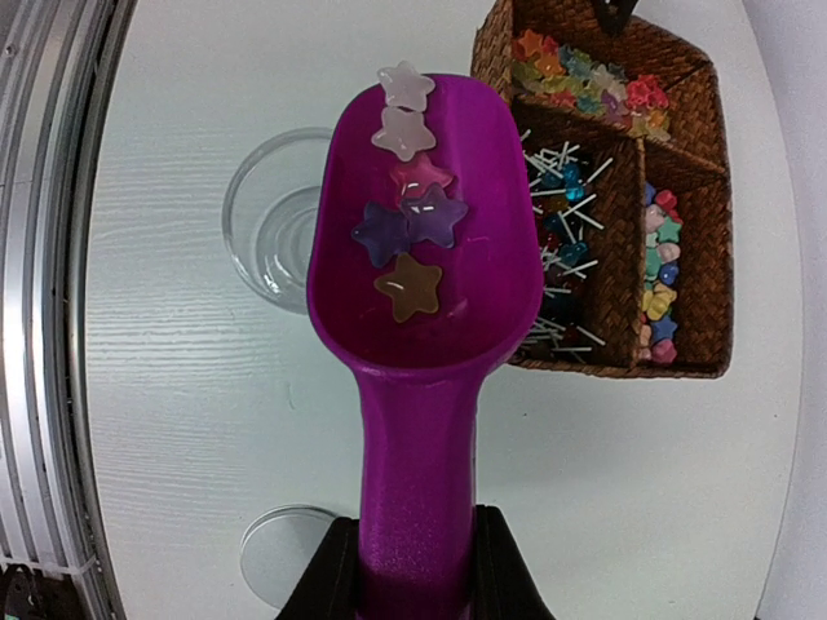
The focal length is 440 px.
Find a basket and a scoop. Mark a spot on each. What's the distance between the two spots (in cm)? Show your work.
Basket: pixel (688, 164), depth ≈ 26.6 cm
Scoop: pixel (420, 368), depth ≈ 8.2 cm
Difference across the image ≈ 23.5 cm
Depth difference = 26.6 - 8.2 = 18.4 cm
Distance = sqrt(difference across the image^2 + depth difference^2) = sqrt(23.5^2 + 18.4^2) = 29.8 cm
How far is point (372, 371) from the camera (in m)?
0.08
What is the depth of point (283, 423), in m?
0.28
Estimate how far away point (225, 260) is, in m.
0.27
